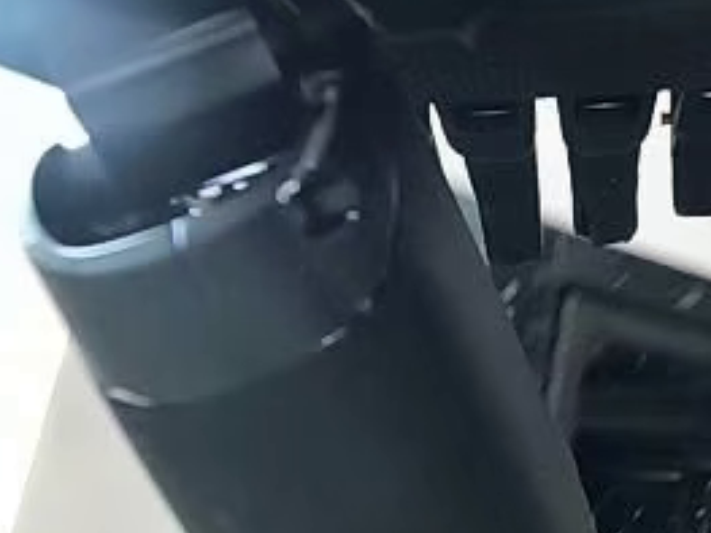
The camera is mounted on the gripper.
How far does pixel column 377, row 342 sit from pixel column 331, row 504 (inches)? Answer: 0.6
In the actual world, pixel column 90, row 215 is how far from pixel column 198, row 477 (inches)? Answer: 0.9
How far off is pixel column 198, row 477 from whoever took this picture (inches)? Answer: 2.6
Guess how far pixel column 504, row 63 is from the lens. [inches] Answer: 2.6
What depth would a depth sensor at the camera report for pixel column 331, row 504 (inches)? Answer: 2.6
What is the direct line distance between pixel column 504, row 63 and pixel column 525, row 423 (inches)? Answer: 1.2
